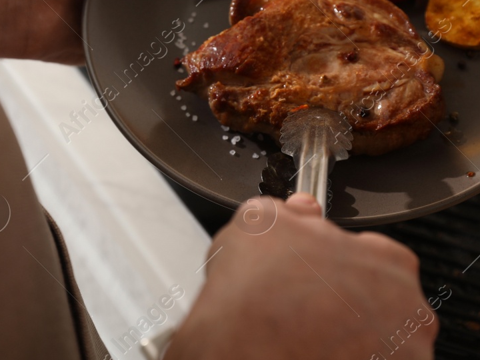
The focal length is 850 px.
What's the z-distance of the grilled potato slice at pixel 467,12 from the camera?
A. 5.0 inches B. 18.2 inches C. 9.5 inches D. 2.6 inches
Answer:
B
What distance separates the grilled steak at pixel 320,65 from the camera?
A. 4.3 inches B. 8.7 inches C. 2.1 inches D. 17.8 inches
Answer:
D
